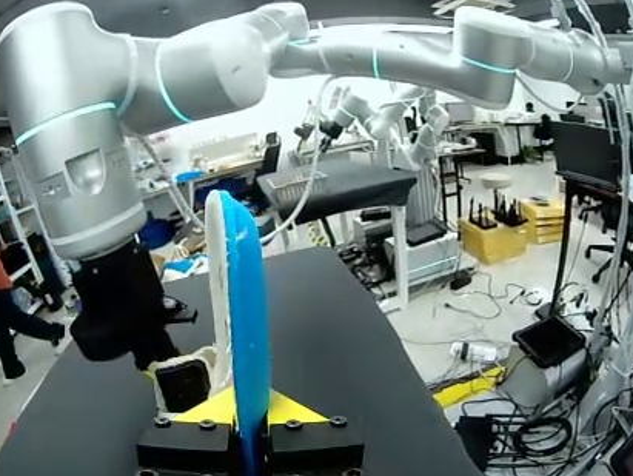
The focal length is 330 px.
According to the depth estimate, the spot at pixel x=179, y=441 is 0.066 m from the camera.
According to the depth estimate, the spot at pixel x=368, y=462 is 0.278 m from the camera.
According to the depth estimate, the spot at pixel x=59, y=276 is 3.054 m from the camera.
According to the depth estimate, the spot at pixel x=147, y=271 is 0.288 m from the camera.
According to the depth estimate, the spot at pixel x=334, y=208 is 1.468 m from the camera.
